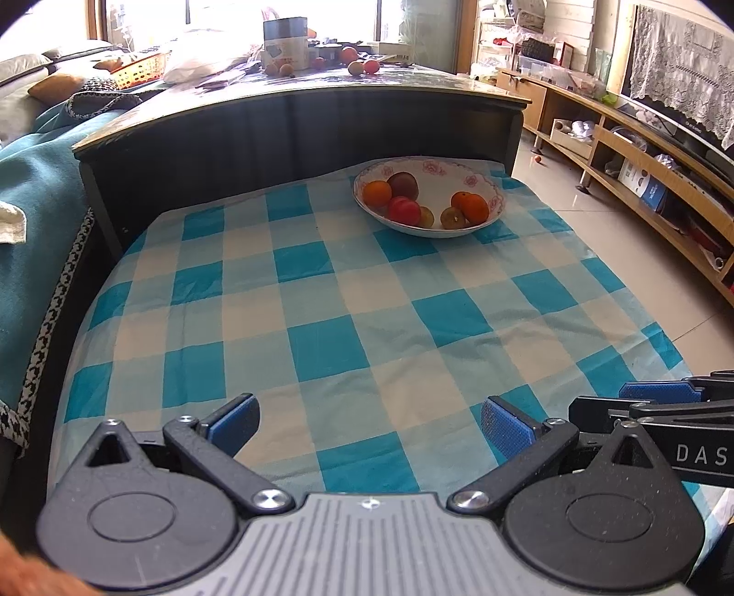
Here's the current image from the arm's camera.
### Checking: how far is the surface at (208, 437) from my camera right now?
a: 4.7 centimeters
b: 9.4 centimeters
b

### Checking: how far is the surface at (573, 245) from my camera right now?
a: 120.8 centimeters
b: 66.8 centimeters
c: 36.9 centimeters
c

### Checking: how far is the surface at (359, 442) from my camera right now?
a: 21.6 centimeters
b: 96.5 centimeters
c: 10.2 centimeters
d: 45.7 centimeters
a

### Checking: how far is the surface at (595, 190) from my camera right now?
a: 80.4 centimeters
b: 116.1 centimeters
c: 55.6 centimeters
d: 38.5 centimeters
b

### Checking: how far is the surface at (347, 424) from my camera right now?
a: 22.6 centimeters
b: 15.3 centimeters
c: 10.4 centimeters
a

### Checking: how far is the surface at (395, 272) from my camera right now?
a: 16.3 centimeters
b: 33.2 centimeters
b

